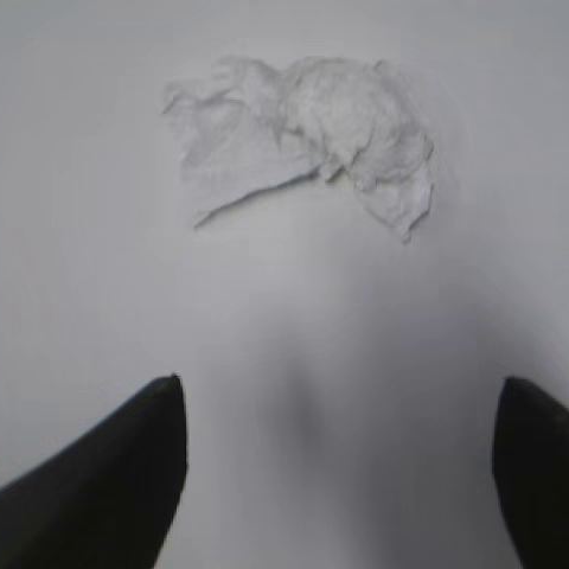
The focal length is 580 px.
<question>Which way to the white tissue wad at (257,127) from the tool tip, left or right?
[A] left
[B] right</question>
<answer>[A]</answer>
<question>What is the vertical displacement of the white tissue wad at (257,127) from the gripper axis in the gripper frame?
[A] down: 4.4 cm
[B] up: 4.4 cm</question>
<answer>[B]</answer>
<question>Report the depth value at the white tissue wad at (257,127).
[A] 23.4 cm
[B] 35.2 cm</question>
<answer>[A]</answer>
